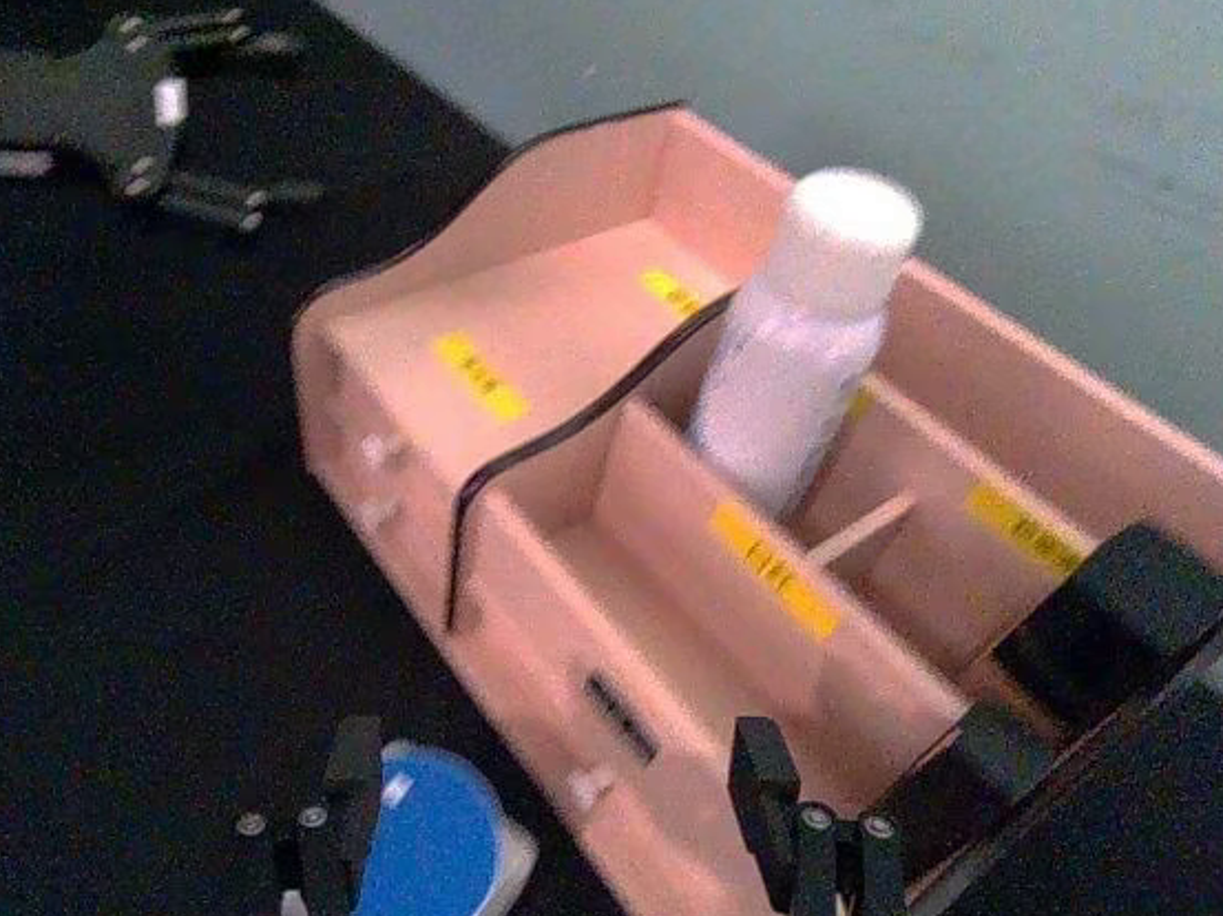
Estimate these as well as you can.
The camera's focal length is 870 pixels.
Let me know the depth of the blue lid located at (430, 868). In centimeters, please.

23.2 cm

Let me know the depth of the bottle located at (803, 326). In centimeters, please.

23.7 cm

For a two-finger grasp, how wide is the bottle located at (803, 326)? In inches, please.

1.6 in

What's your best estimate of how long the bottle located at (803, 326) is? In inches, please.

3.9 in

